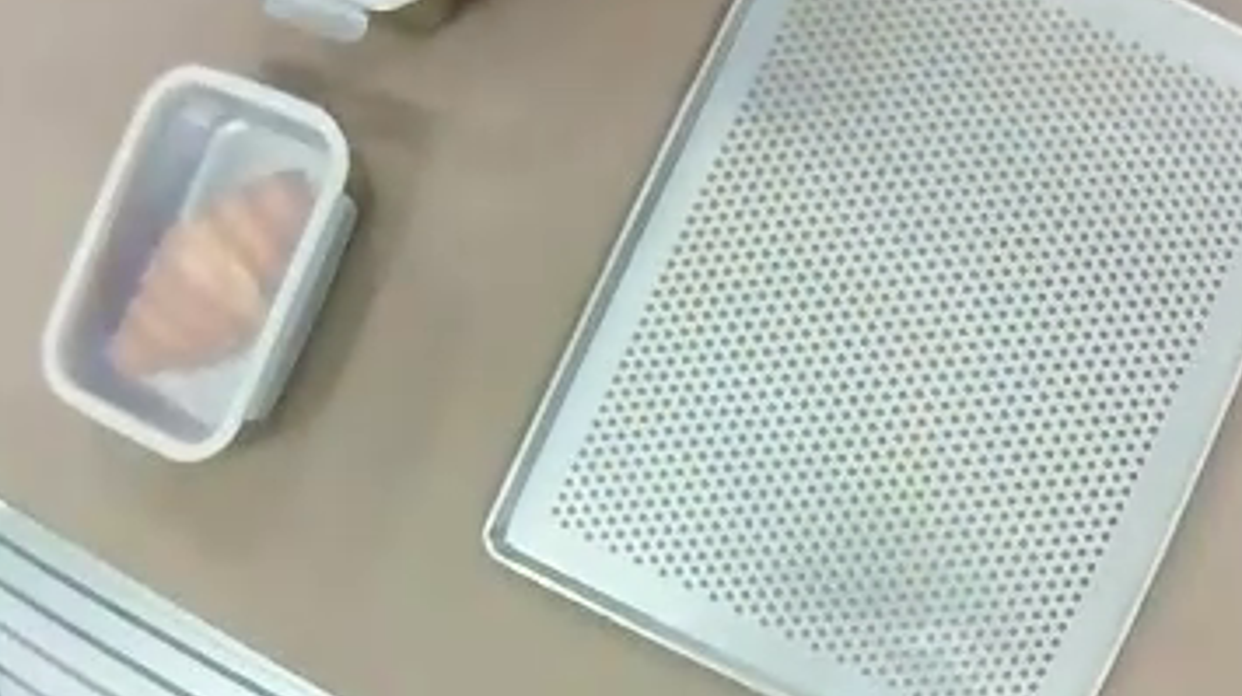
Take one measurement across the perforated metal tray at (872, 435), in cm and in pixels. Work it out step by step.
Actual span ≈ 30.8 cm
Opposite edges: (644, 193), (1205, 456)
Span in pixels = √((1205 - 644)² + (456 - 193)²) = 620 px
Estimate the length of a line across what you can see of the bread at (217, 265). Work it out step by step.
Actual span ≈ 11.8 cm
Opposite edges: (165, 371), (262, 177)
Span in pixels = √((262 - 165)² + (371 - 177)²) = 217 px
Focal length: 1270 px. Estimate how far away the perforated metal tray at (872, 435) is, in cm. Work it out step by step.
Depth = focal length × actual span / span in pixels = 1270 × 30.8 / 620 = 63.1 cm
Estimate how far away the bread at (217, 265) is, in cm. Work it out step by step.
Depth = focal length × actual span / span in pixels = 1270 × 11.8 / 217 = 69.1 cm
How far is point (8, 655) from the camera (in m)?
0.852
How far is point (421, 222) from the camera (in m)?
0.655
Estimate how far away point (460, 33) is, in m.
0.654
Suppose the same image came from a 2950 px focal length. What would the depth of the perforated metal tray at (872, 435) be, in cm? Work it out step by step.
Depth = focal length × actual span / span in pixels = 2950 × 30.8 / 620 = 146.5 cm
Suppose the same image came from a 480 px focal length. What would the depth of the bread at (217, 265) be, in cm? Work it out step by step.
Depth = focal length × actual span / span in pixels = 480 × 11.8 / 217 = 26.1 cm
